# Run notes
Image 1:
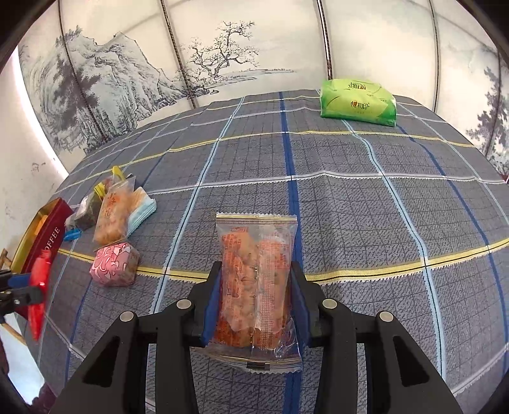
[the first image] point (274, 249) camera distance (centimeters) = 11.7
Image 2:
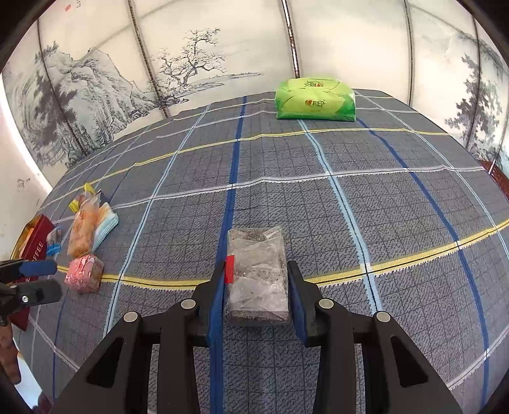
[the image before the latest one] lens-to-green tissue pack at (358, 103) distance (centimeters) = 24.6
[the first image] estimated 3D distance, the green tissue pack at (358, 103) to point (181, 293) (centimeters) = 34.3
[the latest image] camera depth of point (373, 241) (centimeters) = 13.0
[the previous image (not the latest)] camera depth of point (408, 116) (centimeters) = 27.8
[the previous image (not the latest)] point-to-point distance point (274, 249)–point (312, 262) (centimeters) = 3.4
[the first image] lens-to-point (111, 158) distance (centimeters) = 41.1
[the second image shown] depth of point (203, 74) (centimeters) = 51.6
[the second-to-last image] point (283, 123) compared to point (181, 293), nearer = point (181, 293)
